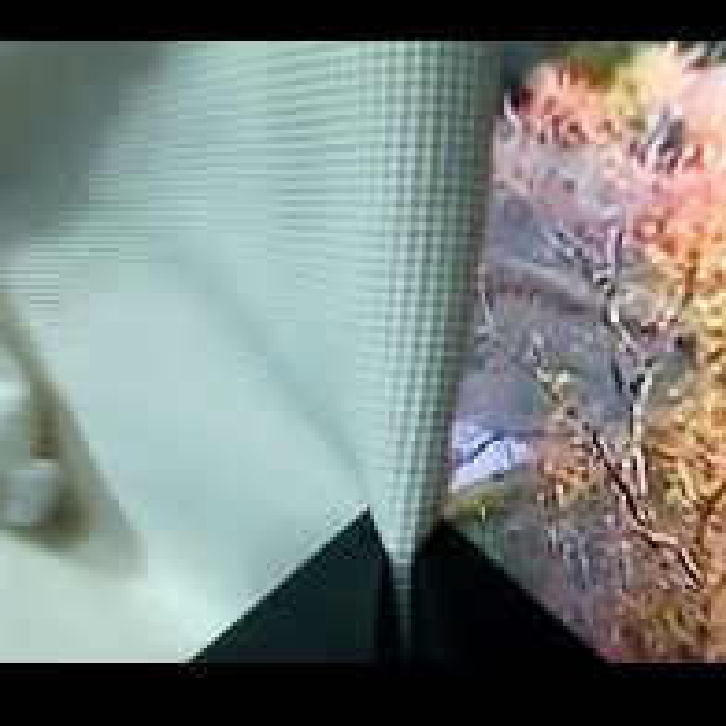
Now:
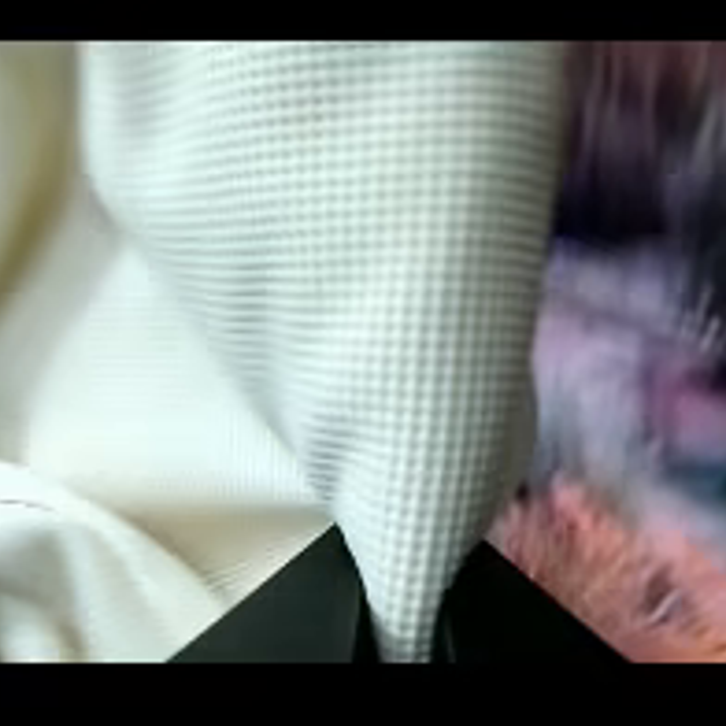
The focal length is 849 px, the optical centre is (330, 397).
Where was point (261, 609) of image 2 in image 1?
on the gripper
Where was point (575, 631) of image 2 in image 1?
on the gripper
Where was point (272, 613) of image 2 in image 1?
on the gripper
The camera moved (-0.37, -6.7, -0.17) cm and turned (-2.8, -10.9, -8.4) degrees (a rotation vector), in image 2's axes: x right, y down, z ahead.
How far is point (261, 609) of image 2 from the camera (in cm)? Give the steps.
Same point in image 1: it moves with the camera, so can't triangulate
Depth ≈ 11.6 cm
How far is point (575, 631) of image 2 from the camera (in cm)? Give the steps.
Same point in image 1: it moves with the camera, so can't triangulate
Depth ≈ 11.1 cm
